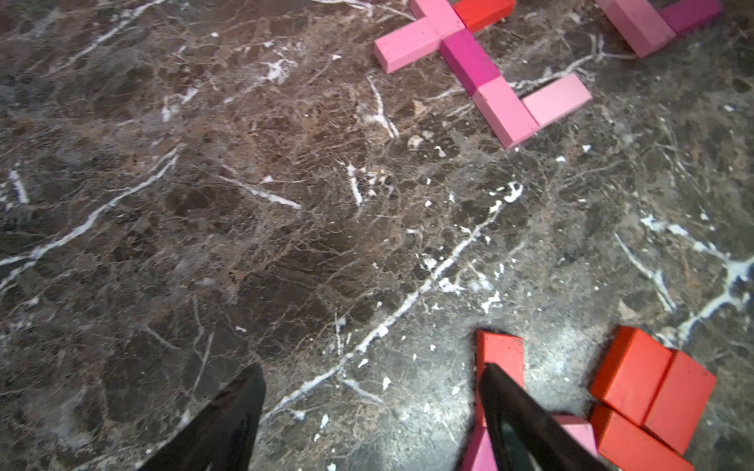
[INFO] the red block near (637, 360) estimated length: 0.058 metres
[INFO] the dark purple block near (467, 59) len: 0.059 metres
[INFO] required jaw opening for the light pink block near (559, 99): 0.032 metres
[INFO] measured depth of the light pink block near (559, 99): 0.247 metres
[INFO] depth reading for the dark purple block near (467, 59): 0.257 metres
